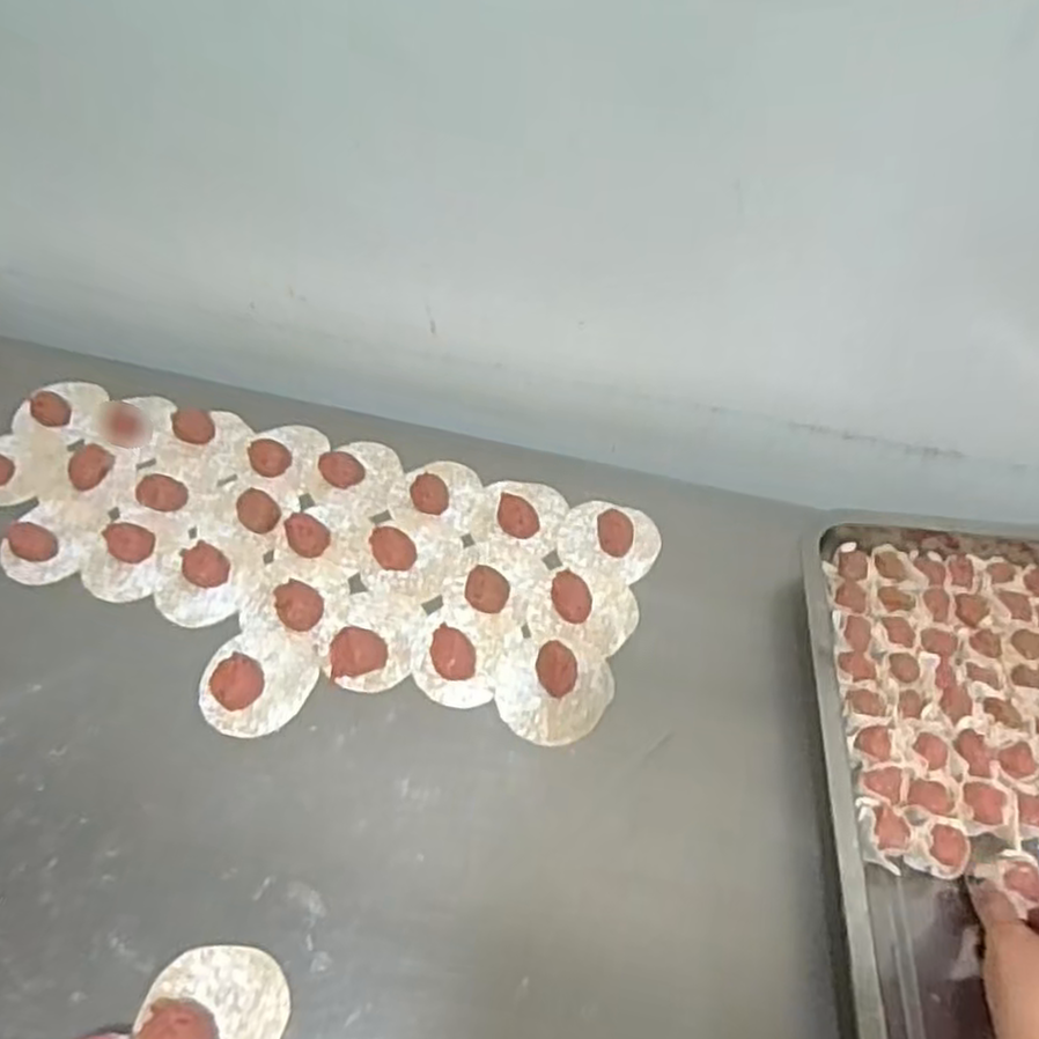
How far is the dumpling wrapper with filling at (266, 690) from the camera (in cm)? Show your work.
Opposite edges: (199, 682), (317, 681)
True size ≈ 8.6 cm
Apparent size = √((317 - 199)² + (682 - 681)²) = 118 px
Focal length ≈ 840 px
Depth = focal length × true size / apparent size = 840 × 8.6 / 118 = 61.2 cm
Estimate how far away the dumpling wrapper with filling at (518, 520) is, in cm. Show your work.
Opposite edges: (475, 501), (559, 531)
True size ≈ 7.4 cm
Apparent size = √((559 - 475)² + (531 - 501)²) = 89 px
Depth = focal length × true size / apparent size = 840 × 7.4 / 89 = 69.8 cm
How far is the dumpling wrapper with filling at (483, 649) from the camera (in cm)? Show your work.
Opposite edges: (461, 603), (461, 709)
True size ≈ 7.9 cm
Apparent size = 709 - 603 = 106 px
Depth = focal length × true size / apparent size = 840 × 7.9 / 106 = 62.6 cm
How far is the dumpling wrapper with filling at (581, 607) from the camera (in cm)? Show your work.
Opposite edges: (526, 594), (637, 626)
True size ≈ 8.9 cm
Apparent size = √((637 - 526)² + (626 - 594)²) = 116 px
Depth = focal length × true size / apparent size = 840 × 8.9 / 116 = 64.4 cm
